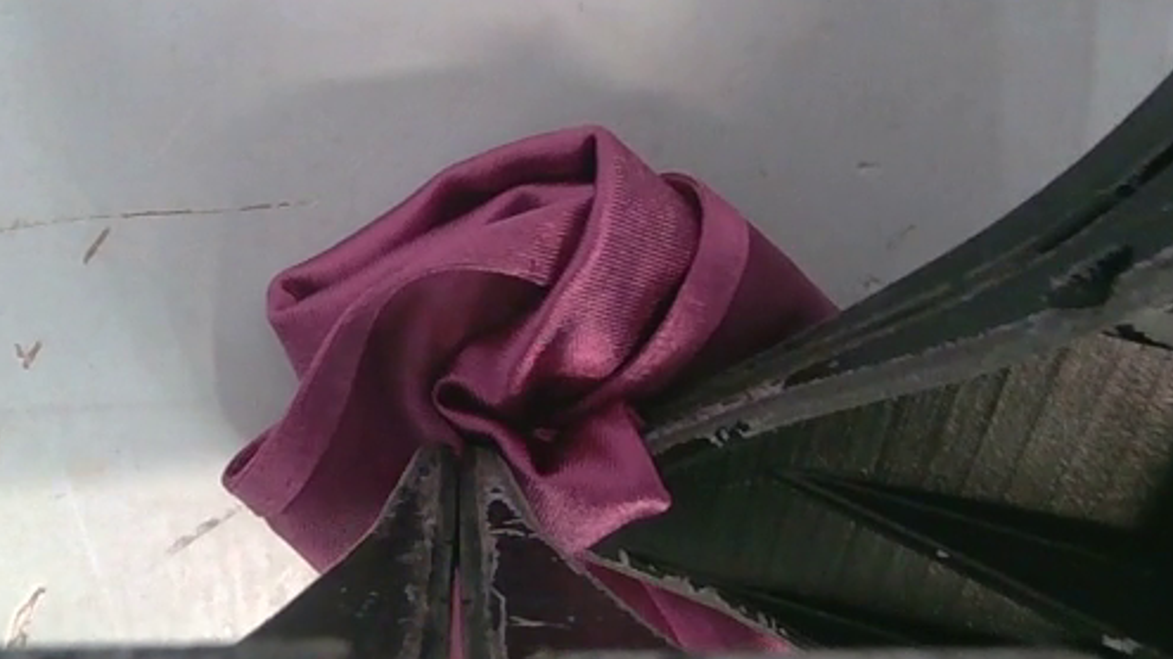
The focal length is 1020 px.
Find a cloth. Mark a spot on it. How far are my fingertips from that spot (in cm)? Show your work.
Where the fingertips would meet: pixel (463, 470), depth ≈ 14.9 cm
Cloth: pixel (562, 283), depth ≈ 13.5 cm
Ahead = object depth - fingertip depth = 13.5 - 14.9 = -1.4 cm
Right of the fingertips ≈ 1.3 cm
Down from the fingertips ≈ -2.6 cm
Straight-line distance = sqrt(ahead^2 + right^2 + down^2) = sqrt((-1.4)^2 + 1.3^2 + (-2.6)^2) = 3.2 cm
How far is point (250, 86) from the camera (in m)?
0.147
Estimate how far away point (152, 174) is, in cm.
14.7
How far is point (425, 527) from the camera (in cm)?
10.7
